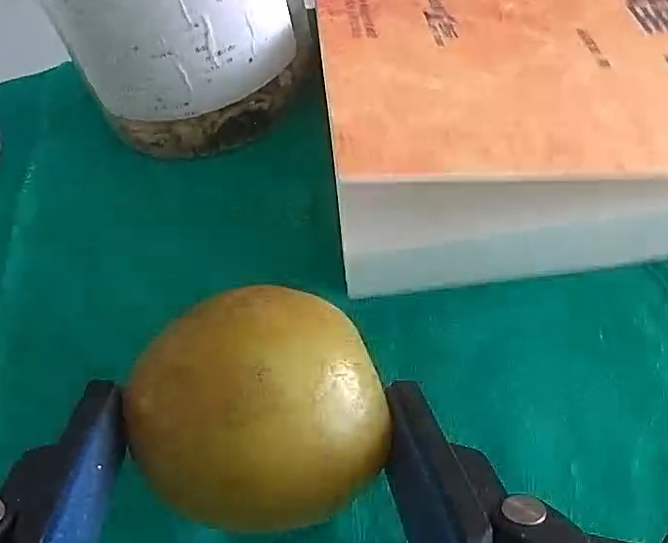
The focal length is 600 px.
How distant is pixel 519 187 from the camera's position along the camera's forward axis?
144mm

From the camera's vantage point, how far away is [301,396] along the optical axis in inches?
3.86

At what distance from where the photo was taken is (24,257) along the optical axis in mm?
183

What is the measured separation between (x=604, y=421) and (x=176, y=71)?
0.15 metres

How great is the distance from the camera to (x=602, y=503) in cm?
13.1

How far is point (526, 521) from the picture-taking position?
0.248 feet

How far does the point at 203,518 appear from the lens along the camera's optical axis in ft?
0.33

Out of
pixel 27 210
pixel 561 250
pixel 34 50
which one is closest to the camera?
pixel 561 250

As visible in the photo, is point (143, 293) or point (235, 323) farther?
point (143, 293)

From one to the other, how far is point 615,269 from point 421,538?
4.30 inches

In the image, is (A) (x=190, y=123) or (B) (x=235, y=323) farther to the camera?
(A) (x=190, y=123)

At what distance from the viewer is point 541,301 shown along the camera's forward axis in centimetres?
15.9

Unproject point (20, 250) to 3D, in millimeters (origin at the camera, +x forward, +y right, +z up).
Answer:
(184, -106, 6)

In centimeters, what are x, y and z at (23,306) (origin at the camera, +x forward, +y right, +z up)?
(17.4, -9.8, -1.2)

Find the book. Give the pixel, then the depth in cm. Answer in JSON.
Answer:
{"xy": [583, 78], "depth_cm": 15.0}

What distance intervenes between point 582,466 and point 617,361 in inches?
1.18

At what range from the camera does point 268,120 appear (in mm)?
191

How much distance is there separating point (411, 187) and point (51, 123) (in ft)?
0.49
